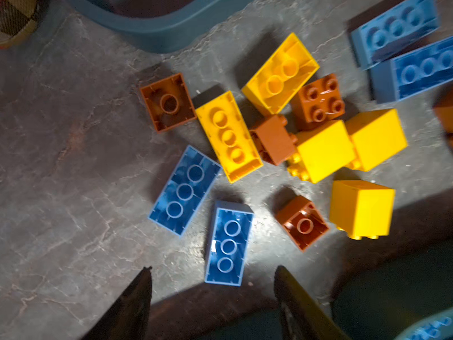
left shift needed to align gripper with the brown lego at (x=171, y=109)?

Yes

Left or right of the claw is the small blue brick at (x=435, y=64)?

Right

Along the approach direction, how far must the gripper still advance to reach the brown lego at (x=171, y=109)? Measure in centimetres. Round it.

9 centimetres

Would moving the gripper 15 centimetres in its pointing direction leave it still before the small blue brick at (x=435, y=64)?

No

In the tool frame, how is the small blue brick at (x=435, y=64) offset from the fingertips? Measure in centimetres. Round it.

18 centimetres right; 9 centimetres up; 11 centimetres forward

